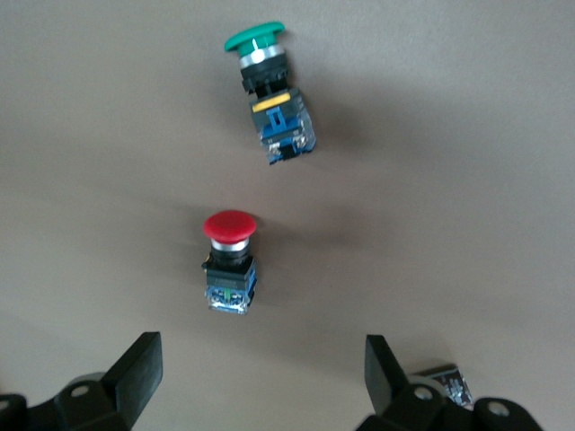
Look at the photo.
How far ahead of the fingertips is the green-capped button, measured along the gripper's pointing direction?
~5.1 cm

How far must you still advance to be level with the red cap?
~9.7 cm

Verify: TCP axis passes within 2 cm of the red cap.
no

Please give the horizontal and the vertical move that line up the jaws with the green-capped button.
0.5 cm left, then 15.8 cm up

